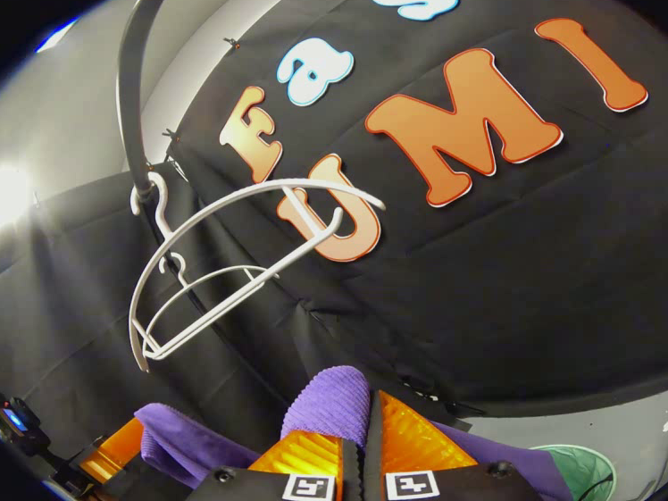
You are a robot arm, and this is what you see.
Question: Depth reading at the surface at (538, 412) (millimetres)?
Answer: 876

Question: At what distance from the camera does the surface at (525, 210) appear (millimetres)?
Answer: 560

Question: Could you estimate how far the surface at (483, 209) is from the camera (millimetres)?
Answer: 617

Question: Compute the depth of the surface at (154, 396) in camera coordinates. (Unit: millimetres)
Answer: 740

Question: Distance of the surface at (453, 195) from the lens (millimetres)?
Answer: 639

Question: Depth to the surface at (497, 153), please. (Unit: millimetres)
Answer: 536

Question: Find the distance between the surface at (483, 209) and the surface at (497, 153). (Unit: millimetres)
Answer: 163

